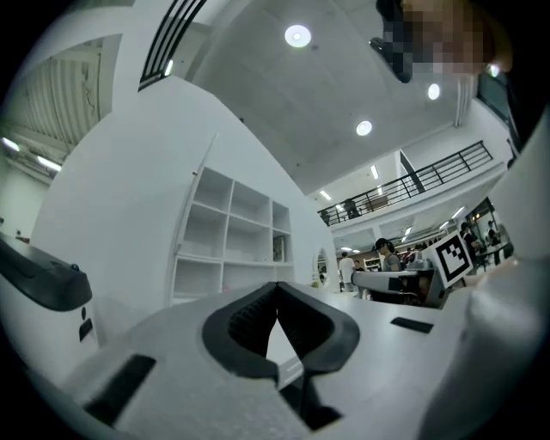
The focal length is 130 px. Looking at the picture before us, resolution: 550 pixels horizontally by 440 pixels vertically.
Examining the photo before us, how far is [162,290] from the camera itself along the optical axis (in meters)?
0.613

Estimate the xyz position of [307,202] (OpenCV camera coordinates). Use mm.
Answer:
(645, -334, 2495)

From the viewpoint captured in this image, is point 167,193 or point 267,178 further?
point 267,178

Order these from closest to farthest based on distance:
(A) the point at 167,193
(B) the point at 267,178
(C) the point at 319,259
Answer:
(A) the point at 167,193
(B) the point at 267,178
(C) the point at 319,259

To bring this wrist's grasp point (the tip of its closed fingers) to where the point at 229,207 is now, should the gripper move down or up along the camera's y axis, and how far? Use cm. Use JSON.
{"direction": "up", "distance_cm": 13.7}

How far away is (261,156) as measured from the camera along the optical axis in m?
1.881

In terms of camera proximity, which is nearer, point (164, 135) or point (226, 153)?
point (164, 135)

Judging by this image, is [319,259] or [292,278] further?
[319,259]

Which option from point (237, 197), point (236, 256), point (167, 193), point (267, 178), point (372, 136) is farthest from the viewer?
point (372, 136)

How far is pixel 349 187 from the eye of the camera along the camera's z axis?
20.917 ft

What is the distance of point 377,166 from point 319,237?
5662 mm

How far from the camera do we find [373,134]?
387.7 centimetres

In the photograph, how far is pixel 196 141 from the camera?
111.9 cm

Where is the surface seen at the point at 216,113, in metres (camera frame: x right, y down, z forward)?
(-0.823, -1.516, 1.465)

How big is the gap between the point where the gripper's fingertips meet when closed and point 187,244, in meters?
0.883

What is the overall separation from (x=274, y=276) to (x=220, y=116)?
2.249 m

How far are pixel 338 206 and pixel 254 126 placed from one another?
4.818 metres

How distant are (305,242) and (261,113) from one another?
4792mm

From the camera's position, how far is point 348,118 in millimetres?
3663

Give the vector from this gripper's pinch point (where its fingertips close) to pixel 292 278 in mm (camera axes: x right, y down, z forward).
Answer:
(167, 523, 1069)

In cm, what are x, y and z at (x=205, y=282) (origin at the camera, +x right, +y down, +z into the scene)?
(-49.2, 45.3, 81.3)

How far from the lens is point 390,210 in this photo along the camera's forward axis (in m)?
3.405

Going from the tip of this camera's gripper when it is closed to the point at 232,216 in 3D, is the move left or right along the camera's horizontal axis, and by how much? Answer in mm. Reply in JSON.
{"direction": "left", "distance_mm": 312}

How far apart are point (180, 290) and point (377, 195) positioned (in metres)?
6.019

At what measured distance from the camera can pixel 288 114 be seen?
13.035 ft

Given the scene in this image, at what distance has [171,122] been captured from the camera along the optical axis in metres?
0.940

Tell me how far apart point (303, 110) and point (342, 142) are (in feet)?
6.866
